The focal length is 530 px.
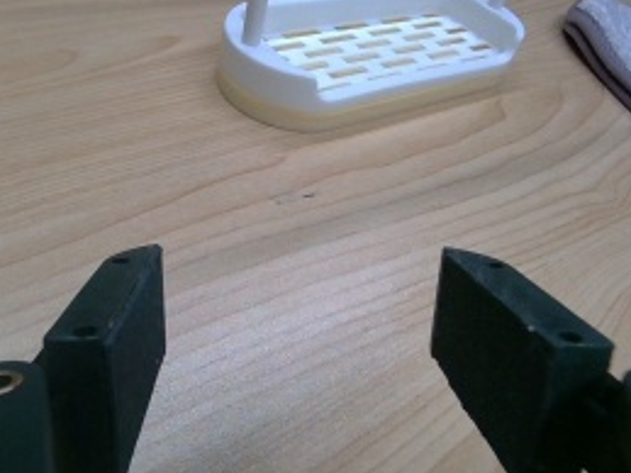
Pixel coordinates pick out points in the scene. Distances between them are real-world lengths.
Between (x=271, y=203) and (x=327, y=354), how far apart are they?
0.200 feet

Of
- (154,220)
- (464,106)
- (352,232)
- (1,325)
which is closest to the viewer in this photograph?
(1,325)

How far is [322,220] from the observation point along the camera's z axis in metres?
0.19

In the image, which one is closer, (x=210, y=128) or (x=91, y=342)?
(x=91, y=342)

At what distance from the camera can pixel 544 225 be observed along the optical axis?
0.22 m

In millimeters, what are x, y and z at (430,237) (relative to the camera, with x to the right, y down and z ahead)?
(40, 1, 197)

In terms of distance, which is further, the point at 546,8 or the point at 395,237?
the point at 546,8

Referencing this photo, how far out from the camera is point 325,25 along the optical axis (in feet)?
0.85

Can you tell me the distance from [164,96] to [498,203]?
142 mm

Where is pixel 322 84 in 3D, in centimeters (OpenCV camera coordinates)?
(0.2, -6.4, 22.5)

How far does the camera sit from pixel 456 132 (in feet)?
0.82

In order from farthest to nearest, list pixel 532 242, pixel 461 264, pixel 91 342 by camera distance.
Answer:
pixel 532 242, pixel 461 264, pixel 91 342

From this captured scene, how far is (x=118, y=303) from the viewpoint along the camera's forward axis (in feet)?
0.24

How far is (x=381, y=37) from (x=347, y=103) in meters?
0.07

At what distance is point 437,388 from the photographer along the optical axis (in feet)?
0.50

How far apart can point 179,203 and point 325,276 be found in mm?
55

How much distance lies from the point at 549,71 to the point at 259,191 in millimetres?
214

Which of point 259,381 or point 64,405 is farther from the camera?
point 259,381

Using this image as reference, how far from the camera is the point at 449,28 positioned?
29.6 cm

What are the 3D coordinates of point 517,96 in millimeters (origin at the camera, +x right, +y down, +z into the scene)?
(103, -72, 289)

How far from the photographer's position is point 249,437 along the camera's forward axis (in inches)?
5.04

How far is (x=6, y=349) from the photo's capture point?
12.4cm

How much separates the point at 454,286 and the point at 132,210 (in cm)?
11.1
